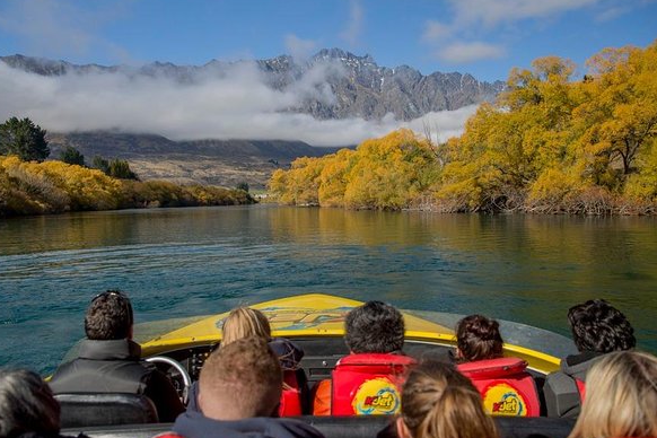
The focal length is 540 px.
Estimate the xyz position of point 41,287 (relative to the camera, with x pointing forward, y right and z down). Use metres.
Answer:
(15.60, -8.49, 2.02)

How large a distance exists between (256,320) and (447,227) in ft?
112

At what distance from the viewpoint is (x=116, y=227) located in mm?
41960

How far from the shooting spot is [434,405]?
1.94 meters

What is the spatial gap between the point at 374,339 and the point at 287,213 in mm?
67622

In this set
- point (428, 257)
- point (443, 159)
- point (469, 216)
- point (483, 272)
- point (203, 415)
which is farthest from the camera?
point (443, 159)

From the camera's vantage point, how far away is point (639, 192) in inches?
1605

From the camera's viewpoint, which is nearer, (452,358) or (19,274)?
(452,358)

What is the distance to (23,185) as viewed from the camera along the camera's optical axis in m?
67.4

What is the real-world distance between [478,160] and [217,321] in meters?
52.0

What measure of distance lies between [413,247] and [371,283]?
8814 mm

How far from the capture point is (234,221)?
51037 mm

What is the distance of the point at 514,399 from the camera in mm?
3358

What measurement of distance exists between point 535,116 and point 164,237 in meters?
36.7

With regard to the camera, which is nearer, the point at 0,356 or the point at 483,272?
the point at 0,356

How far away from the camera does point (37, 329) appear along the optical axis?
36.8 ft

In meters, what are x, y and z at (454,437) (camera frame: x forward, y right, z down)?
(1.90, 0.44, 0.77)

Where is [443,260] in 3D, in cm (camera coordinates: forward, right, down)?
(2039, 432, 156)

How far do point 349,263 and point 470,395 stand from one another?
60.1ft

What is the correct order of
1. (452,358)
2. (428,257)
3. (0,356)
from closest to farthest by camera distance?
(452,358)
(0,356)
(428,257)

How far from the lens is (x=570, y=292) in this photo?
45.6 feet

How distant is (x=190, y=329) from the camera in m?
6.15

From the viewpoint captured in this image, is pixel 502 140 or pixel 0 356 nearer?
pixel 0 356
